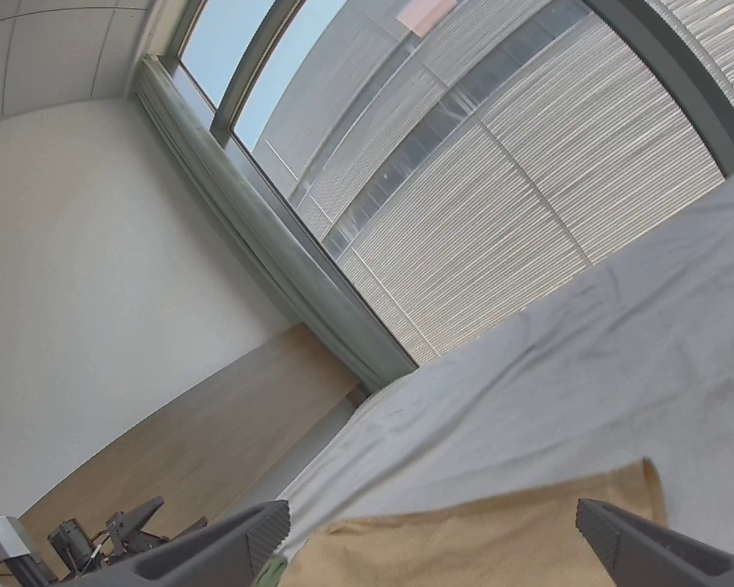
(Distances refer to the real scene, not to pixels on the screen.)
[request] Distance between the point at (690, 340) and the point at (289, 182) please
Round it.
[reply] Approximately 157 cm
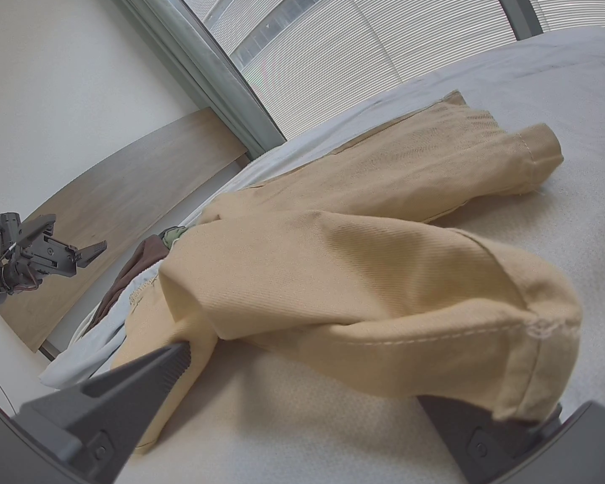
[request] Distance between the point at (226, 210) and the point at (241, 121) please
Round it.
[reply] Approximately 117 cm
